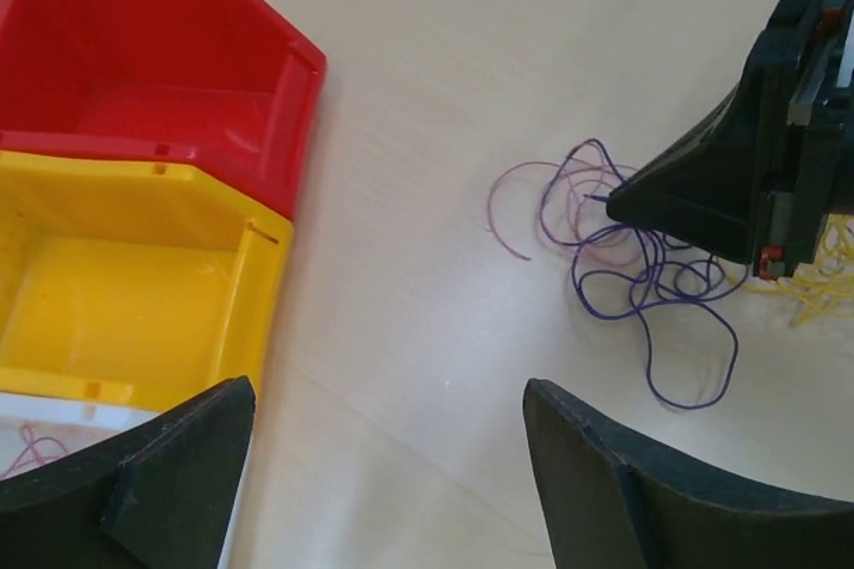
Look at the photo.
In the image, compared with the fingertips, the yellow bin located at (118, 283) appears higher.
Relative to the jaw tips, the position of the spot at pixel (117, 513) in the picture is lower.
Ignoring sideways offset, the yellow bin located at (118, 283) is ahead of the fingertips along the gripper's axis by 152 mm.
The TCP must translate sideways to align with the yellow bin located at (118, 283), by 171 mm left.
